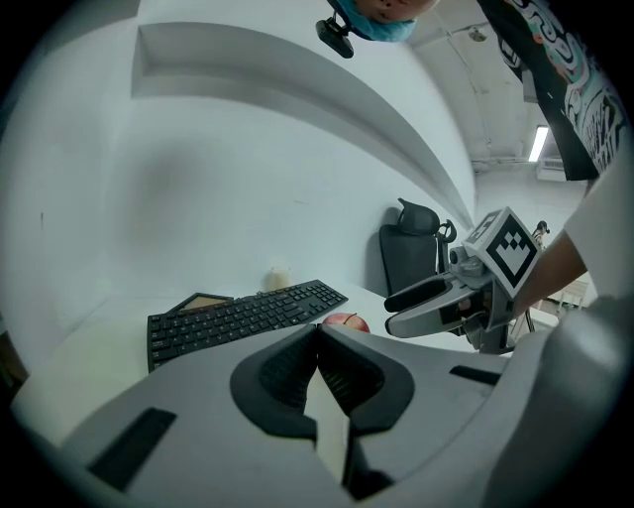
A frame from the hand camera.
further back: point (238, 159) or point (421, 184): point (421, 184)
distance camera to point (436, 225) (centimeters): 74
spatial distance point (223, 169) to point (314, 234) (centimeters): 34
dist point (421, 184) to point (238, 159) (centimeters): 114
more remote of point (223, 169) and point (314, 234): point (314, 234)
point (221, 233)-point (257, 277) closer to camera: point (221, 233)
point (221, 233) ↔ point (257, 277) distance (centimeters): 16
